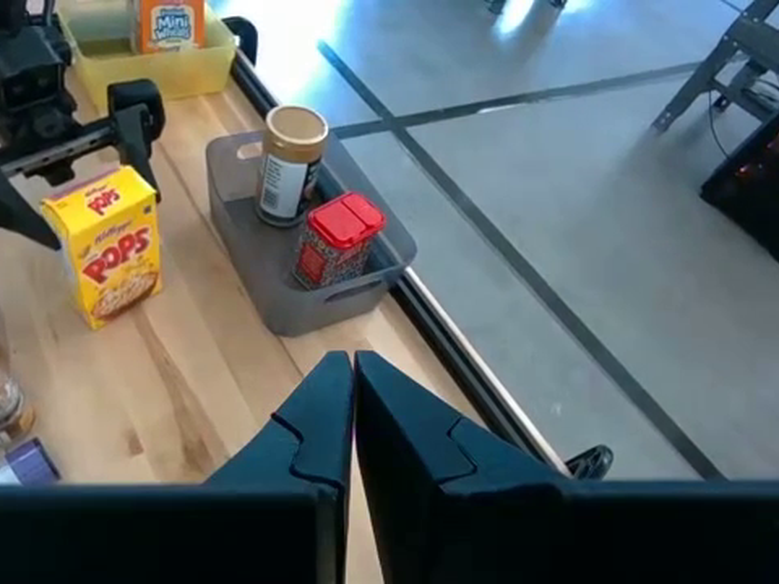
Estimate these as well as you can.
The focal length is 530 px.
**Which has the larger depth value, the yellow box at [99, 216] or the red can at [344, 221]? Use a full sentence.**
As for the yellow box at [99, 216] and the red can at [344, 221], the farther away is the red can.

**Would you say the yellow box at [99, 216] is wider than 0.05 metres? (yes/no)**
Yes.

